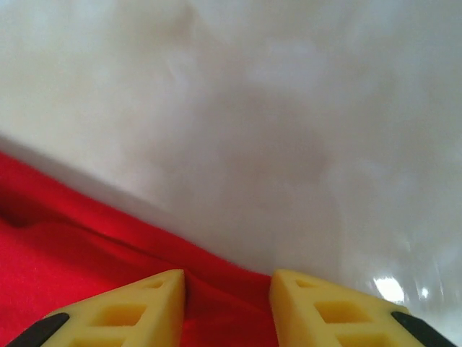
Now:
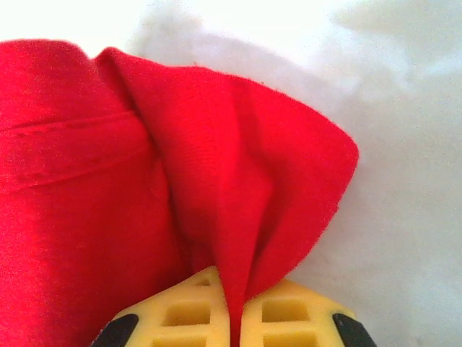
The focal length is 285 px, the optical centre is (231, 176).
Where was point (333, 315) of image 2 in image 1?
on the gripper
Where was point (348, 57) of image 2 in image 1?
out of view
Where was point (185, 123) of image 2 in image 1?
out of view
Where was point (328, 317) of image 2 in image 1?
on the gripper
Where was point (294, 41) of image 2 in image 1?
out of view
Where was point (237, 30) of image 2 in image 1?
out of view
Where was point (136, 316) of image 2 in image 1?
on the gripper
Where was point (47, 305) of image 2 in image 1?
out of view
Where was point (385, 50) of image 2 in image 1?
out of view
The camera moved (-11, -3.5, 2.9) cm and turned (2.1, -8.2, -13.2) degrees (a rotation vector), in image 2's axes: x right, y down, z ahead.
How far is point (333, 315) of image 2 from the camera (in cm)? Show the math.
Same point in image 1: it moves with the camera, so can't triangulate
Depth by eye ~ 6.3 cm
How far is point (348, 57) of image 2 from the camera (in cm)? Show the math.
Same point in image 1: out of view, so can't triangulate
Depth by eye ~ 8.3 cm
